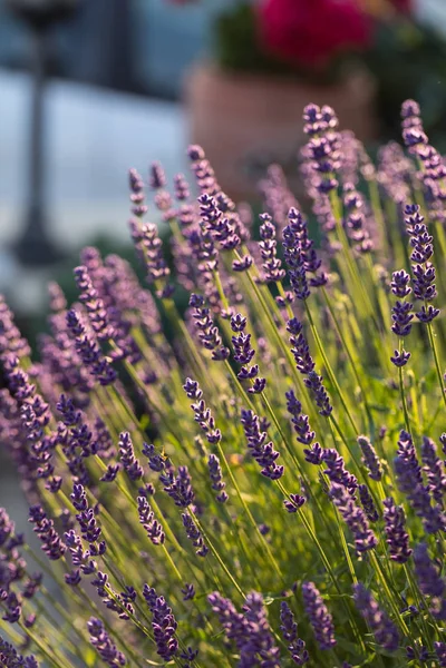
real length of the lavender flower spike seen at <354, 518> (cm): 3.5
the terracotta pot real-world length (cm): 33.8
the lavender flower spike seen at <354, 518> depth estimate (cm): 75.0
distance between the terracotta pot seen at <265, 119> and the lavender flower spike seen at <354, 518> (cm): 228.6
camera proximity the terracotta pot vs the purple flower seen at <422, 263>: purple flower
